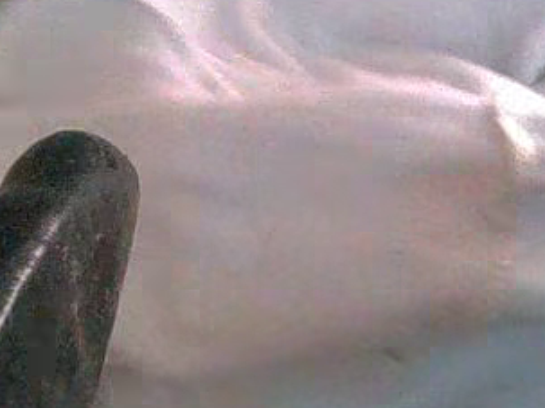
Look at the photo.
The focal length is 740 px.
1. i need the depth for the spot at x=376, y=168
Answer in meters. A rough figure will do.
~0.16 meters
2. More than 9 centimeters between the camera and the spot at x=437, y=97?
yes
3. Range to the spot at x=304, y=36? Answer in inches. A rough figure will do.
~9 inches
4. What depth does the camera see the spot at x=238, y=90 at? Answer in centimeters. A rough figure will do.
~20 centimeters
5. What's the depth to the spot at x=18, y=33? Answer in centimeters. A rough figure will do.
~23 centimeters
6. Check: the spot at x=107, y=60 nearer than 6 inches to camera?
no
